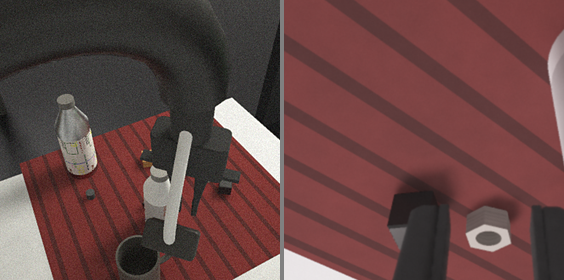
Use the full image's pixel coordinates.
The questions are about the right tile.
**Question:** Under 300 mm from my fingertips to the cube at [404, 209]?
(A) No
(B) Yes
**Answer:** (B) Yes

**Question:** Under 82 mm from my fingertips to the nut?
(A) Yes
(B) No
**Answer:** (B) No

